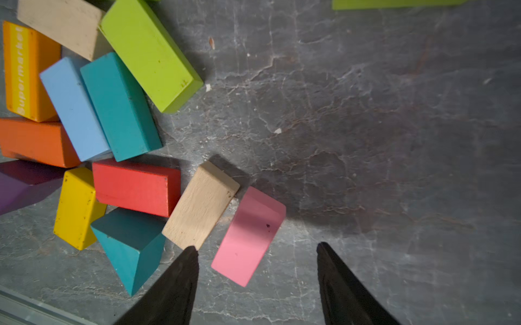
Judging by the image, how wide do you think the pink block is?
[A] 0.9 cm
[B] 2.8 cm
[C] 1.6 cm
[D] 4.9 cm
-> B
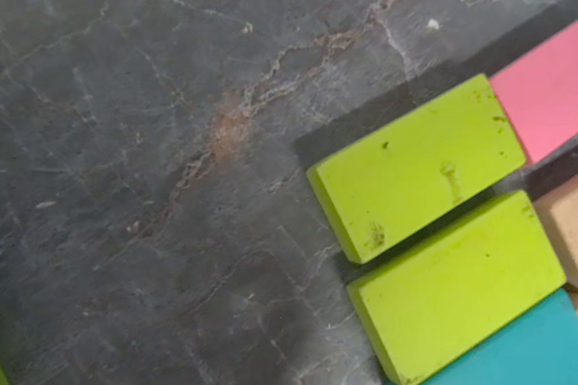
Judging by the image, how wide do you think the green block seen at (395, 181) is?
[A] 0.6 cm
[B] 6.3 cm
[C] 1.3 cm
[D] 2.9 cm
-> D
